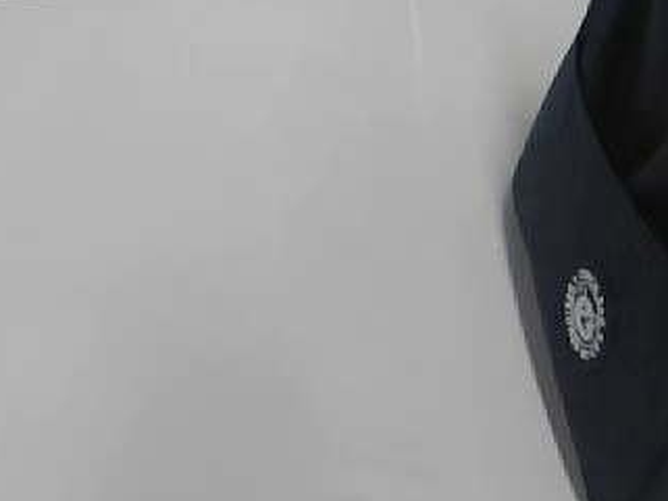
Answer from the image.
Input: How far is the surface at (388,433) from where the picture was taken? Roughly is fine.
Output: 0.38 metres
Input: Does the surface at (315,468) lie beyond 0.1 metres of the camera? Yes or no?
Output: Yes
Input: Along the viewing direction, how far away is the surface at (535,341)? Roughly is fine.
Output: 0.40 metres
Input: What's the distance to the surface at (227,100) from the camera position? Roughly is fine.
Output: 0.50 metres
